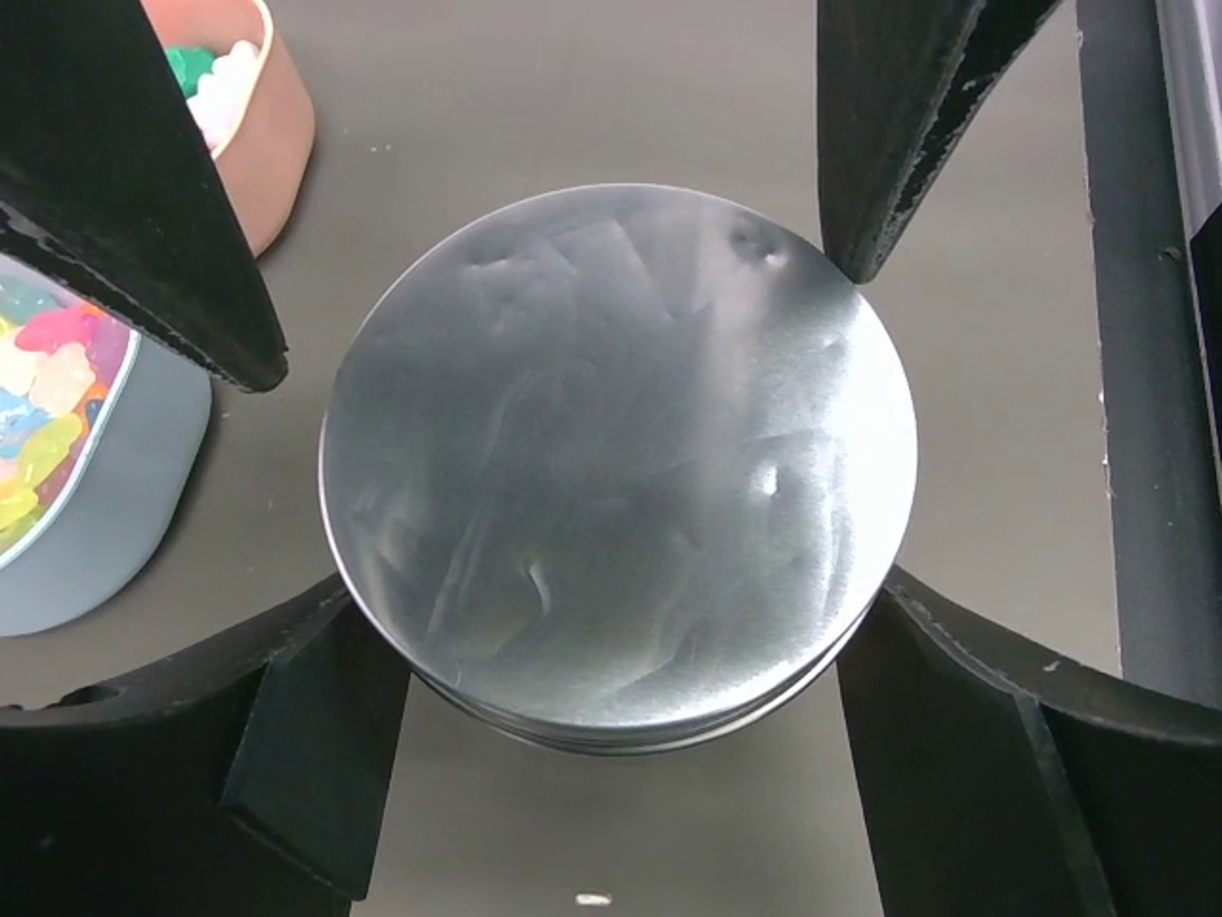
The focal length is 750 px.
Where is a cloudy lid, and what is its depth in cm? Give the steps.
Location: (619, 459)
Edges: (356, 335), (875, 595)
Apparent size = sqrt((875 - 356)**2 + (595 - 335)**2) = 580 px
Physical size ~ 8.2 cm
Depth = focal length * physical size / apparent size = 750 * 8.2 / 580 = 10.6 cm
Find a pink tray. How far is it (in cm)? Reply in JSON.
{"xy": [249, 115], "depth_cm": 21.9}
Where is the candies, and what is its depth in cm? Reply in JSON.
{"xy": [39, 411], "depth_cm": 21.0}
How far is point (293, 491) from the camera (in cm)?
21.4
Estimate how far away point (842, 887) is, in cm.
16.8
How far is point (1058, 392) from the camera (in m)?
0.213
